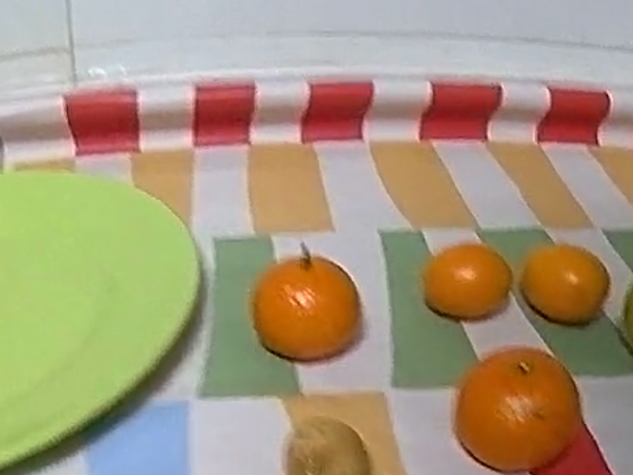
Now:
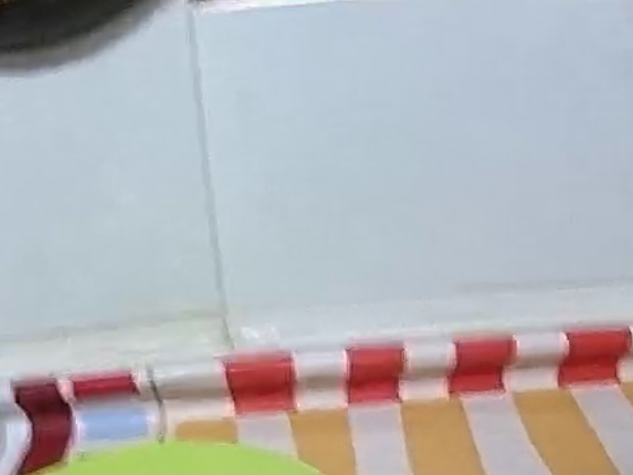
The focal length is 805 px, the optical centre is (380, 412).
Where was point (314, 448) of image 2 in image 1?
[151, 180]
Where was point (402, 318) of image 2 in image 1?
[255, 58]
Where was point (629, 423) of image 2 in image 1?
[492, 176]
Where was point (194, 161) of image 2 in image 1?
out of view
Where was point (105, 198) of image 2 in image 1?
out of view
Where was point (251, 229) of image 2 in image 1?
out of view
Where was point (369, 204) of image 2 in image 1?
out of view
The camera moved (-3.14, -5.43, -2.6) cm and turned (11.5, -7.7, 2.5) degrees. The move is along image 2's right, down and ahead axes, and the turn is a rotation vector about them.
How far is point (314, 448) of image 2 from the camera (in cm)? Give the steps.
Same point in image 1: (151, 180)
Lens distortion: too large to triangulate
Estimated depth: about 46.0 cm
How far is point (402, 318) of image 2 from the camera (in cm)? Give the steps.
Same point in image 1: (255, 58)
Lens distortion: too large to triangulate
Estimated depth: about 49.9 cm
